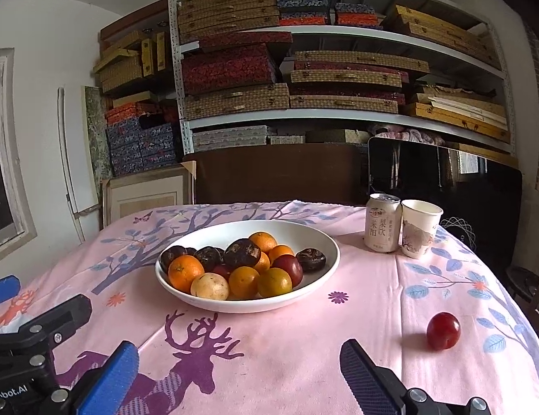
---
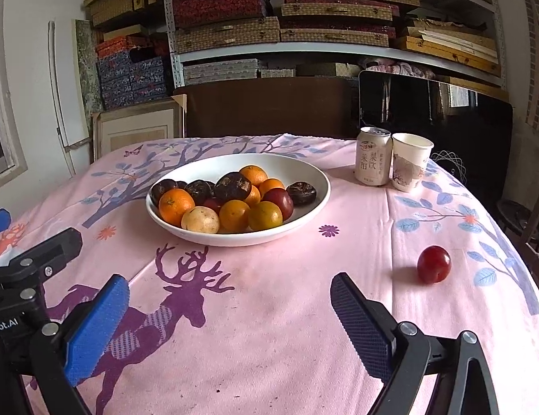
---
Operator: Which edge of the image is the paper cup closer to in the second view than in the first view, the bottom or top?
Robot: Top
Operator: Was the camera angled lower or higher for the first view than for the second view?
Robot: Higher
